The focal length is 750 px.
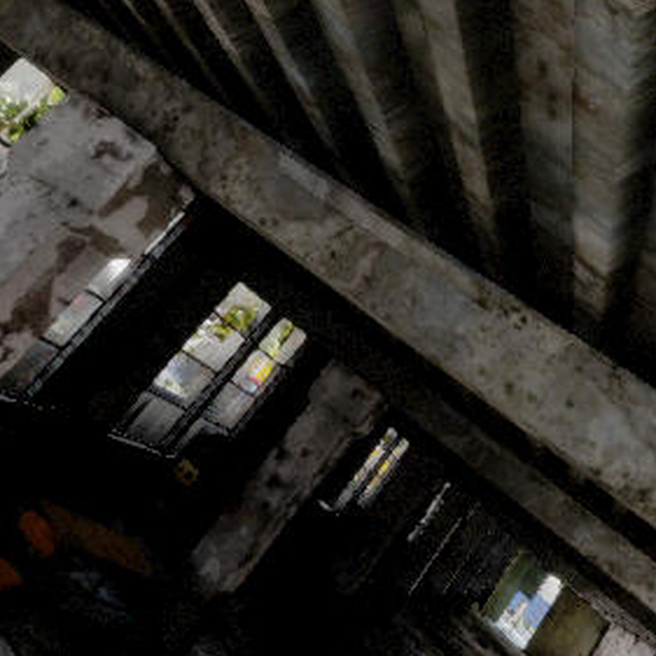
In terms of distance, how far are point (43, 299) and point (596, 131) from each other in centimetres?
347

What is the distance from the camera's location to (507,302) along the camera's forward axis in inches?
130

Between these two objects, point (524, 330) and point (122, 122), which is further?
point (122, 122)

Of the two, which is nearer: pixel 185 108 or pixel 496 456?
pixel 185 108

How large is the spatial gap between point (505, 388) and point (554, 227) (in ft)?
2.43

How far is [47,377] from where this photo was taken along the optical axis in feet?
33.5

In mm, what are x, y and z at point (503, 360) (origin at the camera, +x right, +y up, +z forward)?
(785, -125, 3358)

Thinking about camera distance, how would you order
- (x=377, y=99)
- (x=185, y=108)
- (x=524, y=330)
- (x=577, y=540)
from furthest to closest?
(x=577, y=540) → (x=185, y=108) → (x=524, y=330) → (x=377, y=99)

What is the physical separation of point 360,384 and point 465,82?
767cm

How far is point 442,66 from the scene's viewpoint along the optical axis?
7.36 ft

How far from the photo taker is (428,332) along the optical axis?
11.6ft

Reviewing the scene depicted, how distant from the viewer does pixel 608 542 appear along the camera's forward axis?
8.50 meters

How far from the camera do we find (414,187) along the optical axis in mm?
3578

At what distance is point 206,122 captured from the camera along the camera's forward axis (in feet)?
13.7

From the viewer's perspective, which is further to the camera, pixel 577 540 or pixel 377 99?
pixel 577 540

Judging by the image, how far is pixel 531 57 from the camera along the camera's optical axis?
216 cm

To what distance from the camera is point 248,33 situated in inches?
140

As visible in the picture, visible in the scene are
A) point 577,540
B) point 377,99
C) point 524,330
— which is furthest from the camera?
point 577,540

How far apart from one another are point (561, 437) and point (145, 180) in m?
2.61

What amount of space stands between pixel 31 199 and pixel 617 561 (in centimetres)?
710

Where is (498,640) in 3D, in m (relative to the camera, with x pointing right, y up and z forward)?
(8.10, -14.04, 37.71)

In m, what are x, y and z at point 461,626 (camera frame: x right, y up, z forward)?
(5.45, -11.45, 32.26)

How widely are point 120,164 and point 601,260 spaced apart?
2729 mm
